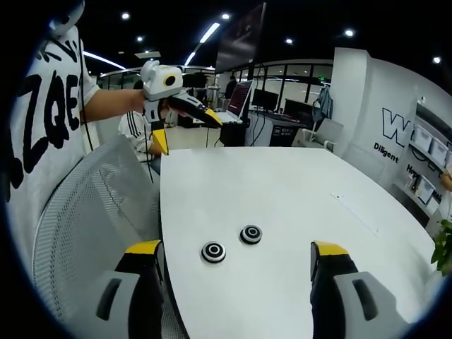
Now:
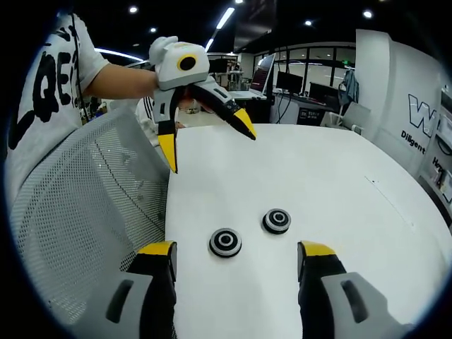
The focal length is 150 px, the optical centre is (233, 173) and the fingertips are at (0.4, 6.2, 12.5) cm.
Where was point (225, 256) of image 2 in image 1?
[214, 261]
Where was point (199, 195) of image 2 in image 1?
[187, 213]
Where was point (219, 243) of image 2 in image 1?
[209, 252]
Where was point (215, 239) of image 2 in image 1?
[206, 249]
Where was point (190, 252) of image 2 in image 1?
[185, 258]
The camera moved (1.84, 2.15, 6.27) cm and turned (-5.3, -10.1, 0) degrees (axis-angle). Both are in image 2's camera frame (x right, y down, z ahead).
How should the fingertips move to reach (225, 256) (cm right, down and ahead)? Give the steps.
In image 1: (214, 261)
Lens distortion: too large to triangulate
Estimated depth ≈ 17.3 cm
Right of the camera ≈ -1.0 cm
Down from the camera ≈ 10.7 cm
Offset = (right, down, depth) - fingertips = (-1.0, 10.7, 17.3) - (0.4, 6.2, 12.5) = (-1.4, 4.5, 4.8) cm
If I closed now, would that point be between the fingertips? no
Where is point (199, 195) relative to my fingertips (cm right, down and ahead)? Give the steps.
In image 1: (187, 213)
Lens distortion: too large to triangulate
Estimated depth ≈ 27.6 cm
Right of the camera ≈ -6.4 cm
Down from the camera ≈ 4.0 cm
Offset = (right, down, depth) - fingertips = (-6.4, 4.0, 27.6) - (0.4, 6.2, 12.5) = (-6.8, -2.2, 15.1) cm
If I closed now, would that point be between the fingertips? no
